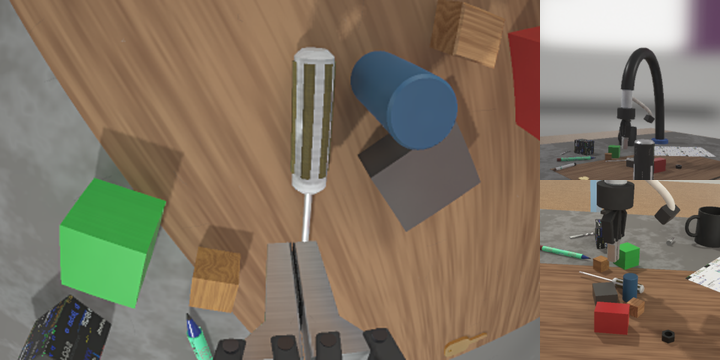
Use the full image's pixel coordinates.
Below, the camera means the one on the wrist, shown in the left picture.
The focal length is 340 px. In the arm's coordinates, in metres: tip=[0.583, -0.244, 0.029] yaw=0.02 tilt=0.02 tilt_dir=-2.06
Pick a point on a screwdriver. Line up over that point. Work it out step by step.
Screwdriver: pixel (311, 123)
Going straight down, the gripper lands at: (283, 191)
Offset right in the picture ≈ 0.012 m
Offset up in the picture ≈ 0.043 m
Picture right, in the arm's axes = (cos(yaw), sin(yaw)) = (cos(0.02), sin(0.02)) = (1.000, 0.020)
Picture up, in the arm's axes = (-sin(yaw), cos(yaw)) = (-0.020, 1.000)
Move = offset right × picture right + offset up × picture up = 0.012 × (1.000, 0.020) + 0.043 × (-0.020, 1.000) = (0.011, 0.043) m
New position = tip + move = (0.583, -0.244) + (0.011, 0.043) = (0.594, -0.201) m
Length of the move = √(0.011² + 0.043²) = 0.044 m
Lined up to begin with (within 0.02 m)? 0.044 ≥ 0.02, so no
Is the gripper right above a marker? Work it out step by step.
Marker: pixel (198, 344)
Going straight down, the gripper lands at: (283, 191)
Offset right in the picture ≈ -0.064 m
Offset up in the picture ≈ -0.123 m
Picture right, in the arm's axes = (cos(yaw), sin(yaw)) = (cos(0.02), sin(0.02)) = (1.000, 0.020)
Picture up, in the arm's axes = (-sin(yaw), cos(yaw)) = (-0.020, 1.000)
Move = offset right × picture right + offset up × picture up = -0.064 × (1.000, 0.020) + (-0.123) × (-0.020, 1.000) = (-0.062, -0.124) m
New position = tip + move = (0.583, -0.244) + (-0.062, -0.124) = (0.521, -0.368) m
Length of the move = √((-0.062)² + (-0.124)²) = 0.139 m
Lined up (within 0.02 m)? 0.139 ≥ 0.02, so no
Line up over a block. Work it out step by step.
Block: pixel (214, 280)
Going straight down, the gripper lands at: (283, 191)
Offset right in the picture ≈ -0.039 m
Offset up in the picture ≈ -0.038 m
Picture right, in the arm's axes = (cos(yaw), sin(yaw)) = (cos(0.02), sin(0.02)) = (1.000, 0.020)
Picture up, in the arm's axes = (-sin(yaw), cos(yaw)) = (-0.020, 1.000)
Move = offset right × picture right + offset up × picture up = -0.039 × (1.000, 0.020) + (-0.038) × (-0.020, 1.000) = (-0.038, -0.039) m
New position = tip + move = (0.583, -0.244) + (-0.038, -0.039) = (0.545, -0.283) m
Length of the move = √((-0.038)² + (-0.039)²) = 0.054 m
Lined up to begin with (within 0.02 m)? 0.054 ≥ 0.02, so no
